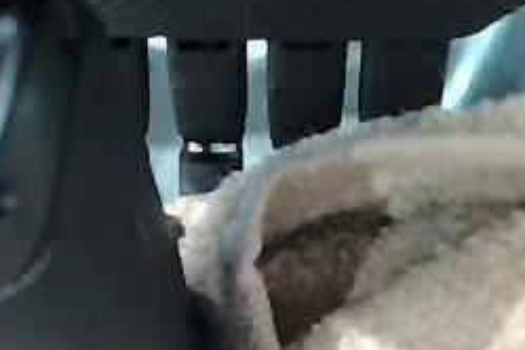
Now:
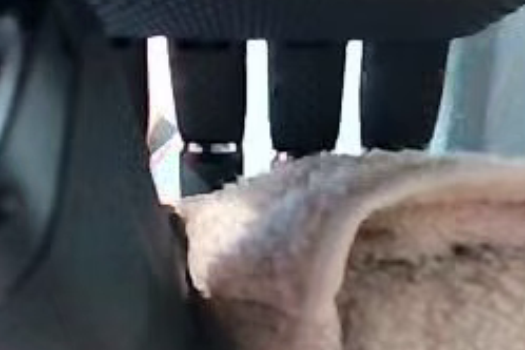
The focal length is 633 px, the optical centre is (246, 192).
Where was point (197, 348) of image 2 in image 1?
on the gripper
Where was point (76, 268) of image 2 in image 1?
on the gripper
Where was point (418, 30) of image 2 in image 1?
on the gripper
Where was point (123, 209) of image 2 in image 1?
on the gripper
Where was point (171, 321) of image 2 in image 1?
on the gripper
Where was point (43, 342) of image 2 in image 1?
on the gripper
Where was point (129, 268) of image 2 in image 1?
on the gripper
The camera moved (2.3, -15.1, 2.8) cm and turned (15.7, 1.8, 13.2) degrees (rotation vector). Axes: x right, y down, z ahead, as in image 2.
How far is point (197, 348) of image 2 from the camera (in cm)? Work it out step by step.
Same point in image 1: it moves with the camera, so can't triangulate
Depth ~ 8.6 cm
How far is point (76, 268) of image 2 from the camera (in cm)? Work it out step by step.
Same point in image 1: it moves with the camera, so can't triangulate
Depth ~ 5.8 cm
